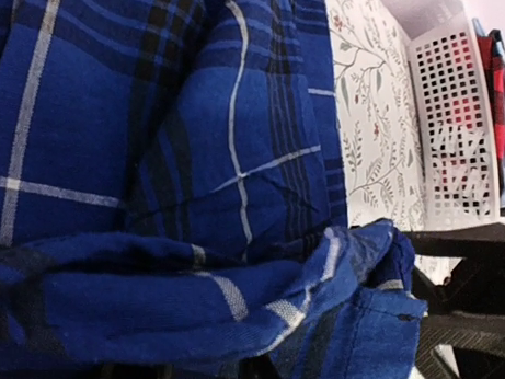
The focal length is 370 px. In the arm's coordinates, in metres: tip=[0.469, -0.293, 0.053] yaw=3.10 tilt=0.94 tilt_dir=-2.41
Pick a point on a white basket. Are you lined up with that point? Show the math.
White basket: at (461, 176)
Spot straight below the gripper: (133, 325)
Offset right in the image ≈ 0.421 m
Offset up in the image ≈ 0.078 m
Image right, in the arm's axes = (cos(yaw), sin(yaw)) = (cos(3.10), sin(3.10)) = (-0.999, 0.042)
Image up, in the arm's axes = (-sin(yaw), cos(yaw)) = (-0.042, -0.999)
Move = offset right · image right + offset up · image up = 0.421 · (-0.999, 0.042) + 0.078 · (-0.042, -0.999) = (-0.424, -0.060) m
New position = tip + move = (0.469, -0.293) + (-0.424, -0.060) = (0.045, -0.353) m
Length of the move = √((-0.424)² + (-0.060)²) = 0.428 m
Lined up (within 0.02 m)? 0.428 ≥ 0.02, so no
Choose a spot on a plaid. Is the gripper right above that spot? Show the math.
Plaid: at (101, 127)
Spot straight below the gripper: (133, 325)
Offset right in the image ≈ -0.017 m
Offset up in the image ≈ 0.064 m
Image right, in the arm's axes = (cos(yaw), sin(yaw)) = (cos(3.10), sin(3.10)) = (-0.999, 0.042)
Image up, in the arm's axes = (-sin(yaw), cos(yaw)) = (-0.042, -0.999)
Move = offset right · image right + offset up · image up = -0.017 · (-0.999, 0.042) + 0.064 · (-0.042, -0.999) = (0.014, -0.065) m
New position = tip + move = (0.469, -0.293) + (0.014, -0.065) = (0.483, -0.358) m
Length of the move = √(0.014² + (-0.065)²) = 0.066 m
Lined up (within 0.02 m)? 0.066 ≥ 0.02, so no
